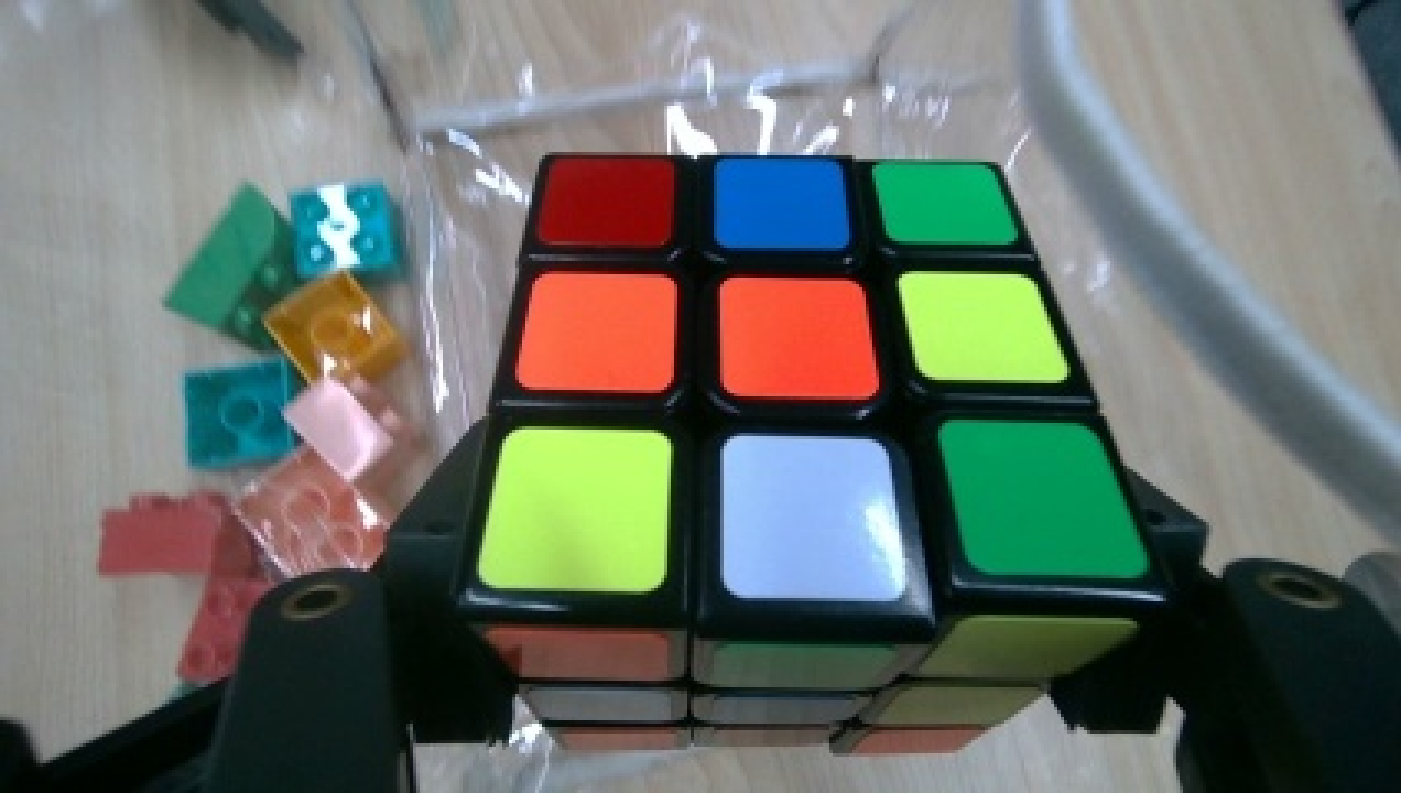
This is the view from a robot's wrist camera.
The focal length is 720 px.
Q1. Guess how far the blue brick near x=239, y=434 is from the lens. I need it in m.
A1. 0.228

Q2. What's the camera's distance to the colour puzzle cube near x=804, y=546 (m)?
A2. 0.066

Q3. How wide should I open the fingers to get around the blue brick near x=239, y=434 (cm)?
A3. 3.0

